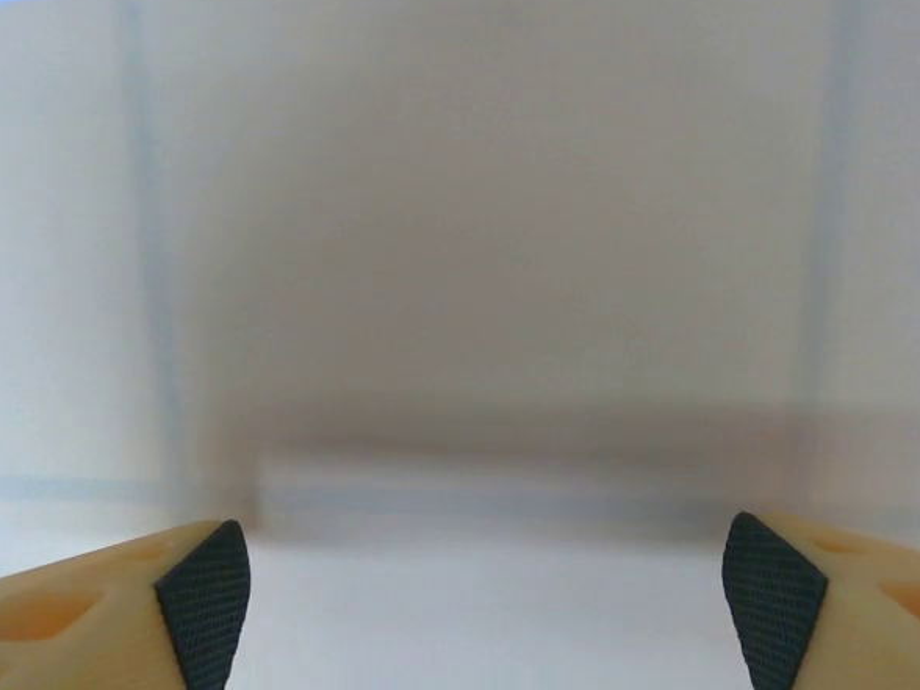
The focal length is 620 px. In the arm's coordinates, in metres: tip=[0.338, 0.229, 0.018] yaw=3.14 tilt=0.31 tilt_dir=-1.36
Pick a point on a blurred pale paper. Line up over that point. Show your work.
Blurred pale paper: pixel (487, 614)
Going straight down, the gripper lands at: (488, 520)
Gap right in the picture ≈ 0.000 m
Gap up in the picture ≈ -0.018 m
Picture right, in the arm's axes = (cos(yaw), sin(yaw)) = (cos(3.14), sin(3.14)) = (-1.000, 0.002)
Picture up, in the arm's axes = (-sin(yaw), cos(yaw)) = (-0.002, -1.000)
Move = gap right * picture right + gap up * picture up = 0.000 * (-1.000, 0.002) + (-0.018) * (-0.002, -1.000) = (0.000, 0.018) m
Goal = tip + move = (0.338, 0.229) + (0.000, 0.018) = (0.338, 0.247) m
Length of the move = sqrt(0.000^2 + 0.018^2) = 0.018 m
Already lined up (within 0.02 m)? 0.018 < 0.02, so yes
